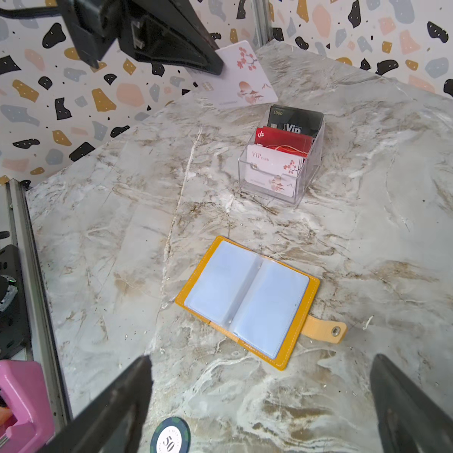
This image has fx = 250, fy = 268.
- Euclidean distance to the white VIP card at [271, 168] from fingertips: 318 mm
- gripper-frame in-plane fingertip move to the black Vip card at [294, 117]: Right: 55 mm, up: 48 mm
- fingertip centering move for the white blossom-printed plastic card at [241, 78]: Left: 14 mm, up: 93 mm
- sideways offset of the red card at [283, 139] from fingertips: Right: 37 mm
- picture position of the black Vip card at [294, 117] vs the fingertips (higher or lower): Higher
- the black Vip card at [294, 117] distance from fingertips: 363 mm
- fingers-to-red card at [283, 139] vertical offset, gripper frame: Up: 22 mm
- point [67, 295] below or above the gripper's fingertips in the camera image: Above
